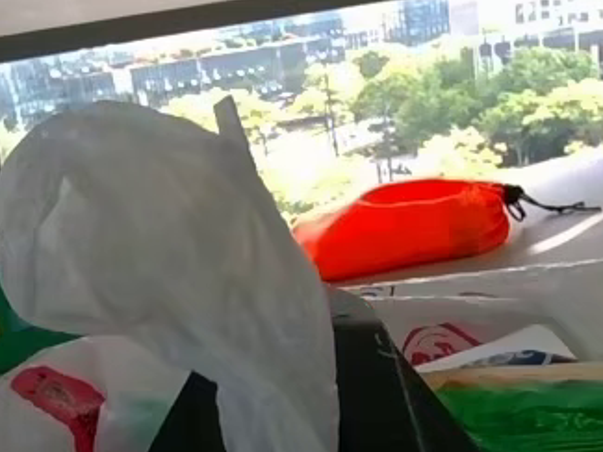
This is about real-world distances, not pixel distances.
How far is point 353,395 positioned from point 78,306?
2.9cm

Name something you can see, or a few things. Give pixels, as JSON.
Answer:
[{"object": "dark-framed window", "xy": [397, 91]}]

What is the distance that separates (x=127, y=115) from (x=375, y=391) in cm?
3.9

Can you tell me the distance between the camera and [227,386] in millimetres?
65

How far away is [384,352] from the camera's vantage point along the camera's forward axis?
0.074 m

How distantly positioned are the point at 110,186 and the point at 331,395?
3.0 cm

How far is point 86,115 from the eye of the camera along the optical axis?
0.078 meters

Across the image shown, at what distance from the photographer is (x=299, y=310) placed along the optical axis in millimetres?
71

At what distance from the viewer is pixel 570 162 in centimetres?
91.2

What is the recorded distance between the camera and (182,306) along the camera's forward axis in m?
0.069

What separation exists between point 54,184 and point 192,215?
0.016 meters

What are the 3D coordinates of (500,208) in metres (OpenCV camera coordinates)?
(0.141, -0.012, 0.548)

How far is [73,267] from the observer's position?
0.236ft

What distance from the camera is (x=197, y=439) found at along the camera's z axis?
0.064m

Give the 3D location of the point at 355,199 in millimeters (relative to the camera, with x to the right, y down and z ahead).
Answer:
(40, -20, 575)
